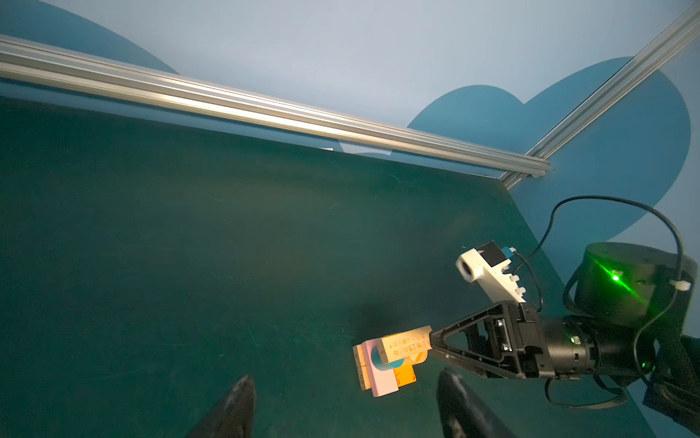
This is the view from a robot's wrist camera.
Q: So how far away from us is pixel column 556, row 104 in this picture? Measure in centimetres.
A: The depth is 56.0 cm.
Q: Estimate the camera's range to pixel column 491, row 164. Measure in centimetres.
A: About 59.6 cm from the camera.
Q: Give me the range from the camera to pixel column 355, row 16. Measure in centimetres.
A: About 35.1 cm.
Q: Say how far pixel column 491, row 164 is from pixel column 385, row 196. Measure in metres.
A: Straight line: 0.307 m.
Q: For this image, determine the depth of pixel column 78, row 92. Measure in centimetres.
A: About 33.2 cm from the camera.
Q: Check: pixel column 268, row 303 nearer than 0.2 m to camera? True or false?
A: False.
